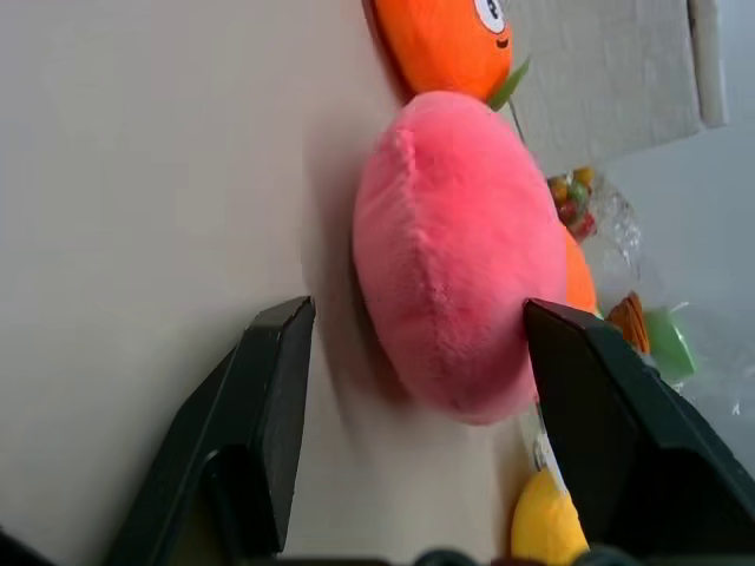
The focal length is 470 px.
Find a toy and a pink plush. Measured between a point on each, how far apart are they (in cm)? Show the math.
Toy: pixel (450, 44), depth ≈ 19.3 cm
Pink plush: pixel (460, 238), depth ≈ 10.1 cm
Gap across the image ≈ 9.2 cm
Depth gap = 19.3 - 10.1 = 9.2 cm
Total distance = sqrt(gap across the image^2 + depth gap^2) = sqrt(9.2^2 + 9.2^2) = 13.0 cm
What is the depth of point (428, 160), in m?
0.105
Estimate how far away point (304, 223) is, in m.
0.119
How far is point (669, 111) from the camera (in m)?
0.462
